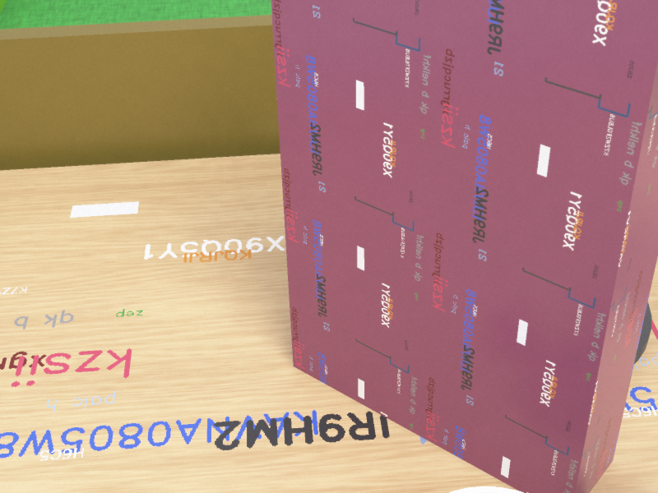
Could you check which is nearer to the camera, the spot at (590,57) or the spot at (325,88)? spot at (590,57)
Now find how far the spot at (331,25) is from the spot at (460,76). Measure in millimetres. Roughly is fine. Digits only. 74
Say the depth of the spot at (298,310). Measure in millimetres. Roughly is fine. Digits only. 620
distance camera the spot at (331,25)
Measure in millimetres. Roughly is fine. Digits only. 486
